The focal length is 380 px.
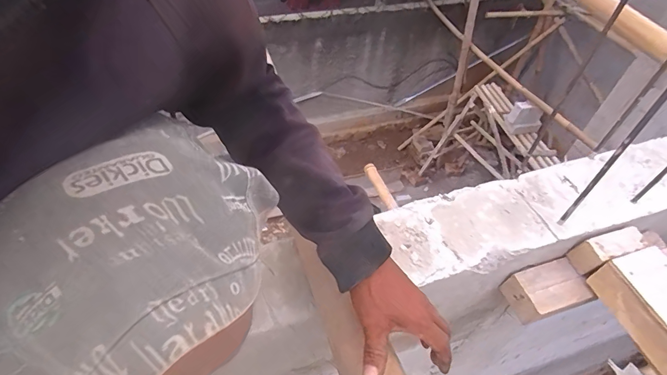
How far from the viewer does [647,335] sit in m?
0.536

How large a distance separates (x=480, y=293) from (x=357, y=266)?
0.364m

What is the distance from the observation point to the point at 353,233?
37.8 cm

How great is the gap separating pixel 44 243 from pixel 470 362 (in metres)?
1.265

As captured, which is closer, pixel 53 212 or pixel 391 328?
pixel 53 212

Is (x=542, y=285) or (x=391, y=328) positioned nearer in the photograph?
(x=391, y=328)

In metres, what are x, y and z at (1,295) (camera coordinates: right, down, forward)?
(-0.106, 0.035, 0.122)

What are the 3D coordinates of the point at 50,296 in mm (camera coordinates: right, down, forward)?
(-90, 35, 122)

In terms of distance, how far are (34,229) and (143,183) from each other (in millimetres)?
36

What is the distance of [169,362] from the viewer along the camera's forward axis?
4.62 inches

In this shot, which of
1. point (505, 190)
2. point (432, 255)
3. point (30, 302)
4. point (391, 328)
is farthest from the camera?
point (505, 190)

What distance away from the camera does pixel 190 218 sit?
14.8cm

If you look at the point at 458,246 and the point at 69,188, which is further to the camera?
the point at 458,246

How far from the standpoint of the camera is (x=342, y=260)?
39.0 centimetres

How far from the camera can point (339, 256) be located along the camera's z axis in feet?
1.286

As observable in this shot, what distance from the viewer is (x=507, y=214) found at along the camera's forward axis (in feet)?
2.072

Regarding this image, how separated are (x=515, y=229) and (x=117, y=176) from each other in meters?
0.606

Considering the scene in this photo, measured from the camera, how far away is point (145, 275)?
126 mm

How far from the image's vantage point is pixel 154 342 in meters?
0.117

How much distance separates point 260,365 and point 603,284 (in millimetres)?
537

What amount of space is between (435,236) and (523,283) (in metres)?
0.166

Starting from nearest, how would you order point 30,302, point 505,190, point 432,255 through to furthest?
point 30,302, point 432,255, point 505,190

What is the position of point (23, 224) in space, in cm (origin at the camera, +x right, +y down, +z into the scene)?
(-10.3, 1.2, 12.7)
